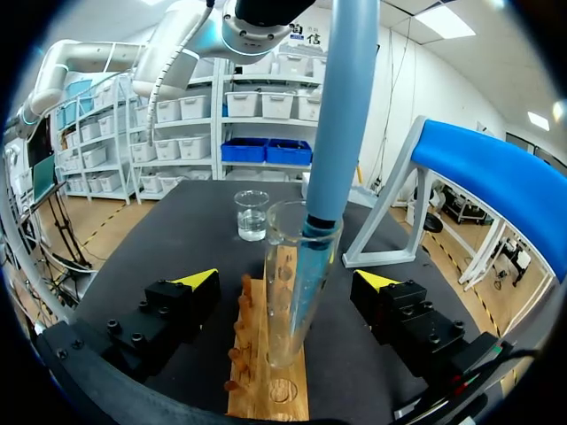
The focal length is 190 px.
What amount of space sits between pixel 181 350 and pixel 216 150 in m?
1.765

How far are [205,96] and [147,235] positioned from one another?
1672mm

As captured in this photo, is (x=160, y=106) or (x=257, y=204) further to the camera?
(x=160, y=106)

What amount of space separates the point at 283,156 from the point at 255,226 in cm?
139.7

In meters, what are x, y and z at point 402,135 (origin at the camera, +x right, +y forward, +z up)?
(1.634, 2.146, 1.019)

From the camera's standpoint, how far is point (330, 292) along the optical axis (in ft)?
0.847

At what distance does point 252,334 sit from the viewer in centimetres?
17.6

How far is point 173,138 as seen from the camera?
77.22 inches

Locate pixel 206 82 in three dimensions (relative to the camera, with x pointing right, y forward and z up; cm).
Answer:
(-79.3, 141.8, 122.2)

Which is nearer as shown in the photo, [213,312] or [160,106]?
[213,312]

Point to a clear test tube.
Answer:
(288, 300)

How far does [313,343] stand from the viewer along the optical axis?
183mm

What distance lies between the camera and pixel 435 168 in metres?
0.171

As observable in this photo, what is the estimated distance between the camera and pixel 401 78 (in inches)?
69.07

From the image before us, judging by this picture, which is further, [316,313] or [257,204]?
[257,204]

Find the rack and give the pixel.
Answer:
[266, 390]

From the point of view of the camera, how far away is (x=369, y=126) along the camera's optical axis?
2082 millimetres

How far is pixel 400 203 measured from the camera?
237.3 cm

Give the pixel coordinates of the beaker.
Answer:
[251,215]

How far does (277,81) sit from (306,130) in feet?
2.529
